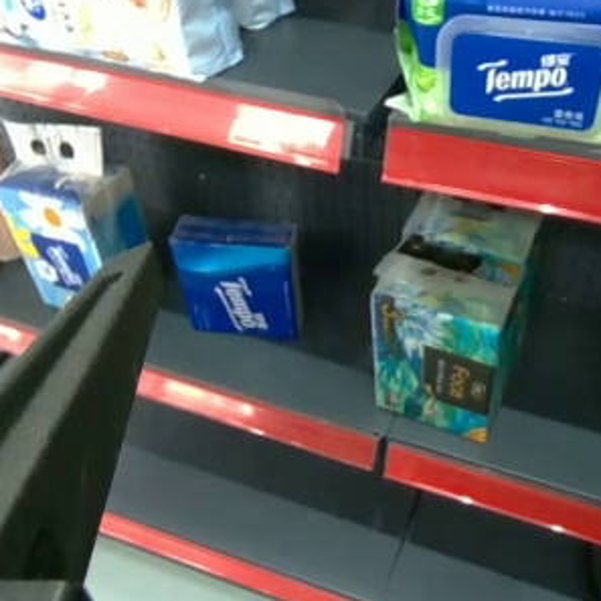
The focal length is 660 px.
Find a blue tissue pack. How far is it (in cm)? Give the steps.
Location: (235, 255)
Edge pixels: (178, 272), (299, 282)
Apparent size = sqrt((299 - 178)^2 + (282 - 272)^2) = 121 px
Physical size ≈ 14.8 cm
Distance = focal length * physical size / apparent size = 660 * 14.8 / 121 = 80.7 cm
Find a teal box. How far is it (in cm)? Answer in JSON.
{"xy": [73, 215], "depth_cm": 77.8}
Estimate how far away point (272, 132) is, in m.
0.490
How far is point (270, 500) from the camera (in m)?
1.111
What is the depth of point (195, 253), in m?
0.780
